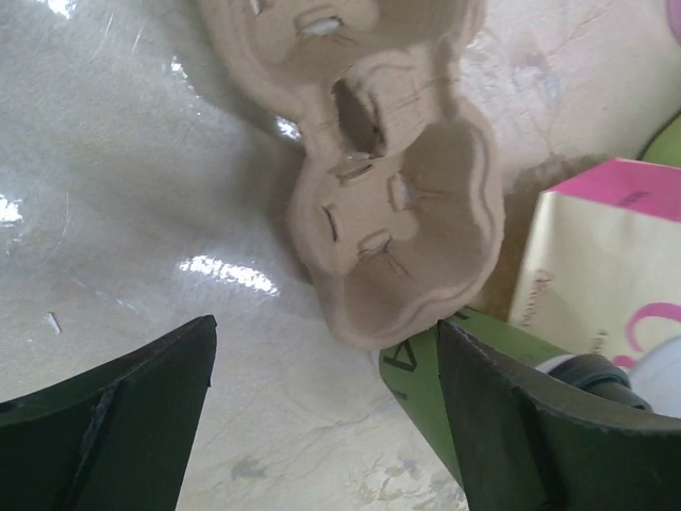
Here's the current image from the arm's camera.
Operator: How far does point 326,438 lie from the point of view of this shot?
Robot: 10.1 inches, roughly.
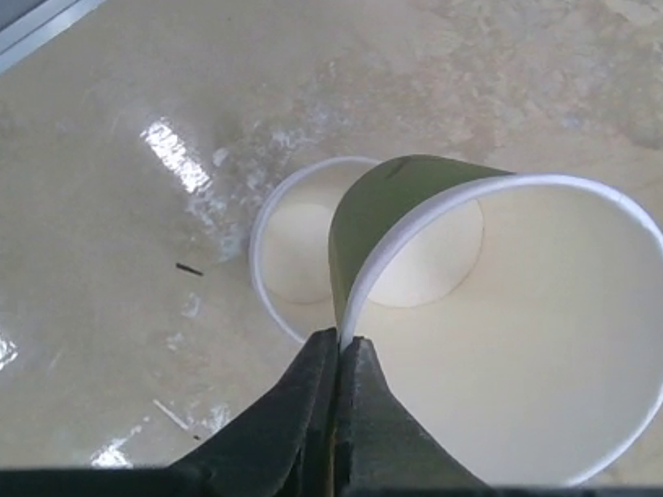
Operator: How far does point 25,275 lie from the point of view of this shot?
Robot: 14.3 inches, roughly.
